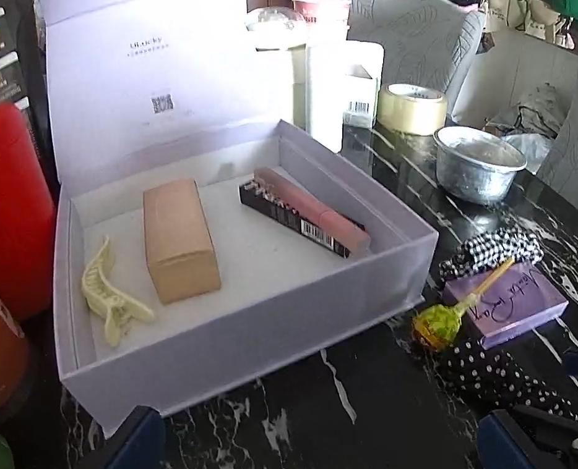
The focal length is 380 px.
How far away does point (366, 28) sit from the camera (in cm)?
81.5

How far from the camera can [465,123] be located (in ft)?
6.933

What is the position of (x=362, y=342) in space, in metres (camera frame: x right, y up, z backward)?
(0.045, -0.066, -0.224)

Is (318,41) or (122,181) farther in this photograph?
(318,41)

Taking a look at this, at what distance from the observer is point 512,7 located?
67.17 inches

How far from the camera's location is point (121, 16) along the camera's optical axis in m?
0.356

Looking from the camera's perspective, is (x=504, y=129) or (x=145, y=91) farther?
(x=504, y=129)

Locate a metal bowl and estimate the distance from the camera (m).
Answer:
[479, 166], 0.312 m

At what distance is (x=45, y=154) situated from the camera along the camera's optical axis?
1.039 feet

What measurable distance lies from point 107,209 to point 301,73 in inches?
10.07

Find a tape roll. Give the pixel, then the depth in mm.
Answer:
(411, 107), 478 mm

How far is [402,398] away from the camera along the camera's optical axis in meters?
0.190

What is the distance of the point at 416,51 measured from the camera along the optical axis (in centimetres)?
68.0

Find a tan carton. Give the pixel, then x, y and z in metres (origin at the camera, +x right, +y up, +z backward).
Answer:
[182, 240], at (-0.070, -0.003, -0.243)

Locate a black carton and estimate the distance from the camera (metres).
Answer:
(290, 217), 0.304 metres

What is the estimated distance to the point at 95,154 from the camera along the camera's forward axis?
31.1cm

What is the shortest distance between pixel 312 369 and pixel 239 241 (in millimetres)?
128

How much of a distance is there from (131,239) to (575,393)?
1.186 ft

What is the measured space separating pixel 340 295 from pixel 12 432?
225 mm

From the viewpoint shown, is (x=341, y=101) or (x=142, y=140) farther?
(x=341, y=101)

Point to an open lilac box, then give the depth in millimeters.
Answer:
(257, 327), 184 millimeters

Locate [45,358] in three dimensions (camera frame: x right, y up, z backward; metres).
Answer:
(-0.173, -0.078, -0.217)
